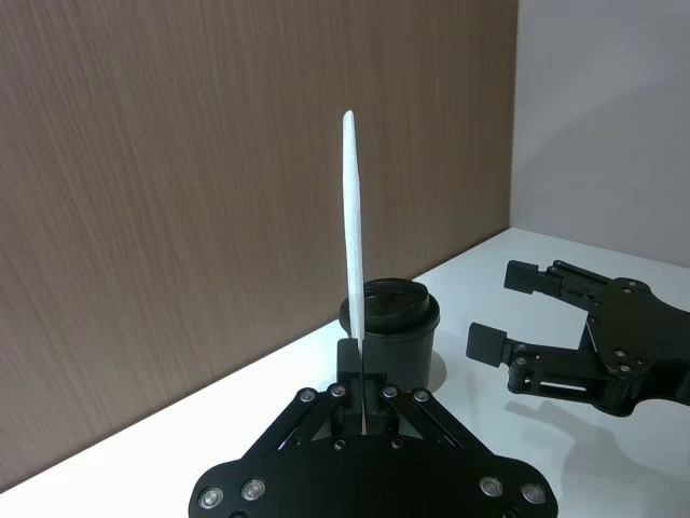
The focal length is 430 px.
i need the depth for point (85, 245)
From where the picture was taken, point (85, 245) is about 0.355 m away.
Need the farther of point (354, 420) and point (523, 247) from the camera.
Comparing point (523, 247) and point (354, 420), the more distant object is point (523, 247).
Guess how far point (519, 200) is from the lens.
The depth of point (519, 200) is 0.742 m.
